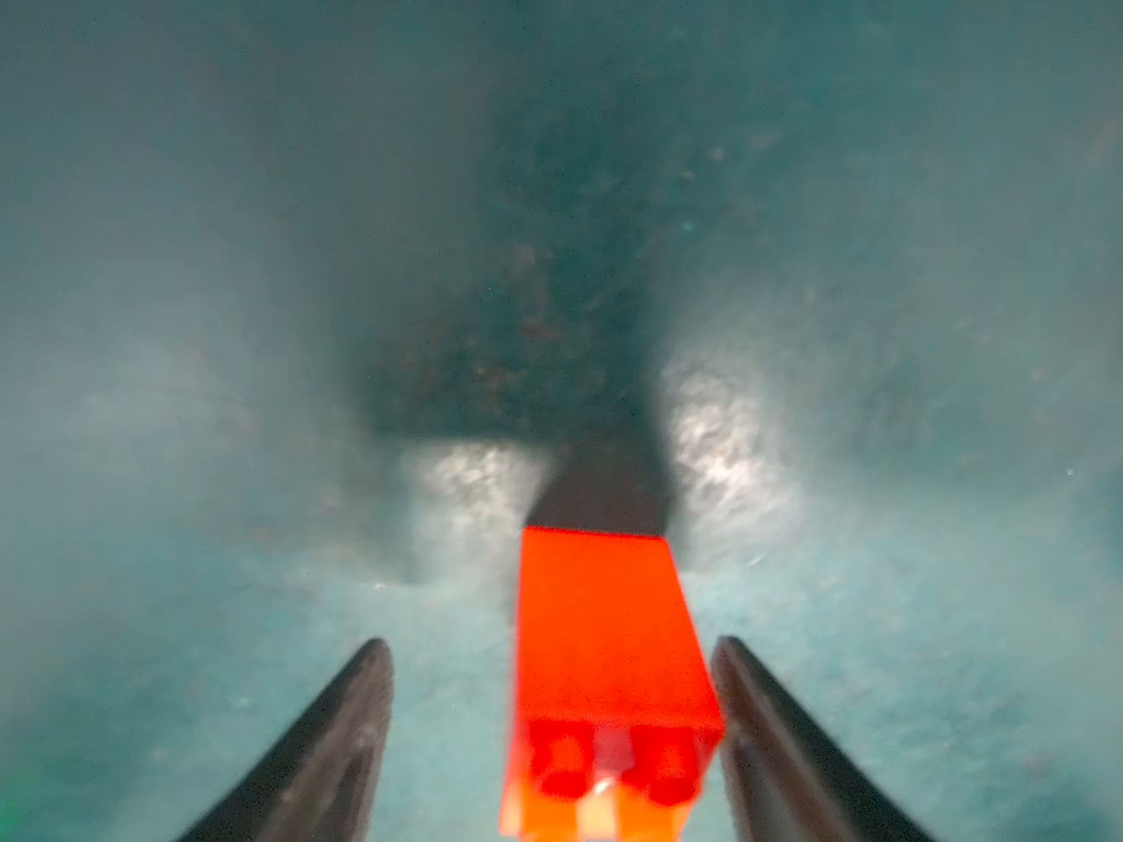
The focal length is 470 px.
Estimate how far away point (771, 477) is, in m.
0.094
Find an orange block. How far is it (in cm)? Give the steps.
Pixel: (620, 723)
Endpoints: (516, 683), (716, 698)
Span in the image = sqrt((716 - 516)^2 + (698 - 683)^2) = 201 px
Actual span ≈ 3.1 cm
Depth = focal length * actual span / span in the image = 470 * 3.1 / 201 = 7.2 cm
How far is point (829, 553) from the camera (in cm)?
10.2
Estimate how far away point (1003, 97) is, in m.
0.066
